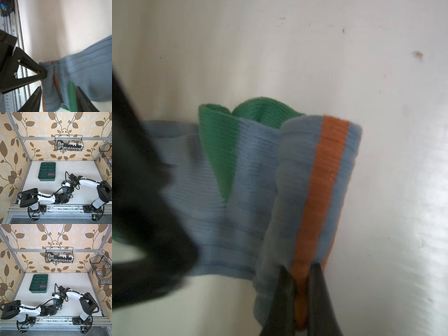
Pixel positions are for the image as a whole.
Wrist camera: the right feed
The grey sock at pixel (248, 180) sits 11.3 centimetres from the camera.
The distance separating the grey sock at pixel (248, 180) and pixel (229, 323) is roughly 9.6 centimetres.
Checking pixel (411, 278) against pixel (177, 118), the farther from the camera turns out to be pixel (177, 118).
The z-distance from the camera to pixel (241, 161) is 11.2 centimetres.
